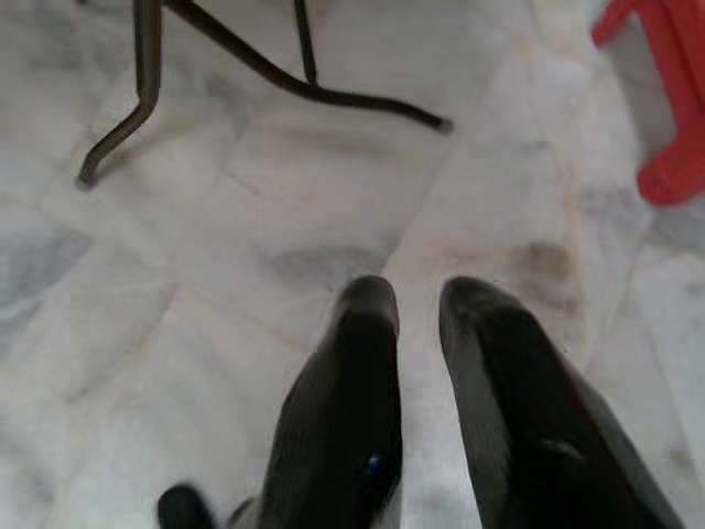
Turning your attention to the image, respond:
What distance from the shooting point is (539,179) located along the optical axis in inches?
28.31

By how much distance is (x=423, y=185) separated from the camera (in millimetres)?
732

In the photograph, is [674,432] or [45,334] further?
[45,334]

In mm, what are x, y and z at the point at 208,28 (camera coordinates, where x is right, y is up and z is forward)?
(-161, 257, 487)

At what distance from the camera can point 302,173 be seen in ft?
2.50

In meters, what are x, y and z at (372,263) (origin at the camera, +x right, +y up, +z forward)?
(0.029, -0.005, 0.702)

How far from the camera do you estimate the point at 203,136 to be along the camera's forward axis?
81.2 centimetres

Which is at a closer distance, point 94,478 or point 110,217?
point 94,478

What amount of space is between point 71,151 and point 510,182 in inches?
31.70

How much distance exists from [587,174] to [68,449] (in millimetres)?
920

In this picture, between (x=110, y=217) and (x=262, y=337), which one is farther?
(x=110, y=217)

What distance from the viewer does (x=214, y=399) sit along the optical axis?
0.67 meters

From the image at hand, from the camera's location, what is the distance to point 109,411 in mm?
682

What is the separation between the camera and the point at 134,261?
2.460ft

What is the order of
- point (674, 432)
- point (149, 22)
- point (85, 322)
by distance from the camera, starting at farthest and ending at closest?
point (85, 322)
point (674, 432)
point (149, 22)

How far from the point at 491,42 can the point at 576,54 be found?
150 mm

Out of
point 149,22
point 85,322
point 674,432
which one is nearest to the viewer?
point 149,22

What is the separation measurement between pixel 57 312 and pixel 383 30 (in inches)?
30.16

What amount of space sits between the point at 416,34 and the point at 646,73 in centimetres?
40.6

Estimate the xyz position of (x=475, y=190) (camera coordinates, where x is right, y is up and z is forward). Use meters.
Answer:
(0.197, 0.115, 0.722)

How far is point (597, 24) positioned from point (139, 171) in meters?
0.86

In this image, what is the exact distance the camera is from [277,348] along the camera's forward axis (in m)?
0.68

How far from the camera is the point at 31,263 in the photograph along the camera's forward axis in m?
0.78
